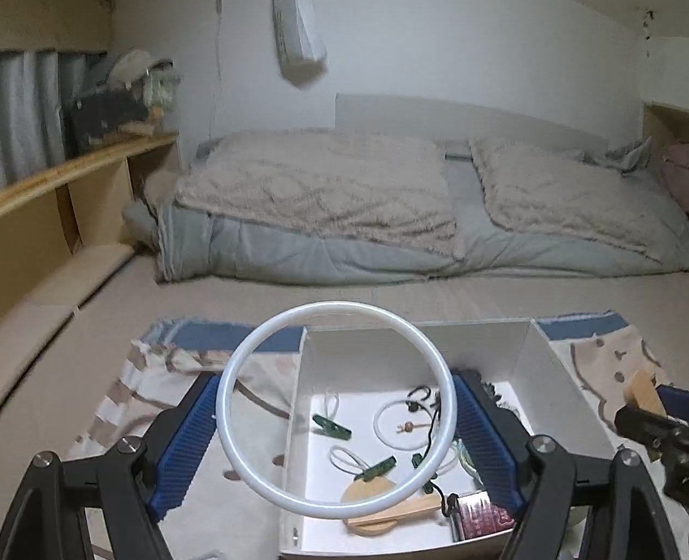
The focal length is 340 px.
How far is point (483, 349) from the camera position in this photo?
422 mm

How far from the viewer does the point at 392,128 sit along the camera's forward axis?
3.360 feet

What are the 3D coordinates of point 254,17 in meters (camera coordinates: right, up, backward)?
(-0.287, 0.877, -0.825)

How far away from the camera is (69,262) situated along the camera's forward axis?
726mm

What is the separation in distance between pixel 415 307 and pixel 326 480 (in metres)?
0.416

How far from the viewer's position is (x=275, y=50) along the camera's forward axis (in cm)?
89.4

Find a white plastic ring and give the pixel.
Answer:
[238,437]

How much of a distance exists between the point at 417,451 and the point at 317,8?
120.1 cm

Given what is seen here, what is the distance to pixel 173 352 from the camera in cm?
46.3

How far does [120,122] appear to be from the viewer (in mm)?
768

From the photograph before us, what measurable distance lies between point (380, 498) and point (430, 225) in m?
0.734

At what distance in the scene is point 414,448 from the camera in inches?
14.28

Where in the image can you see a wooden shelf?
(21, 220)

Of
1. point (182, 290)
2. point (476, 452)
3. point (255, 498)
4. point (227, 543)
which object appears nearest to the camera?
point (476, 452)

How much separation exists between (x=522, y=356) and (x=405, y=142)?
2.430 feet

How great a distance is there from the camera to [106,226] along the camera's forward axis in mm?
801

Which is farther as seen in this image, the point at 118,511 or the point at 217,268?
the point at 217,268

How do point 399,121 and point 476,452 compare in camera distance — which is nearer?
point 476,452

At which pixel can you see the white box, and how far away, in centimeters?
(548,367), 35.3 centimeters

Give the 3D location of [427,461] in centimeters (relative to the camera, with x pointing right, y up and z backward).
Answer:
(2.7, -5.6, -9.1)
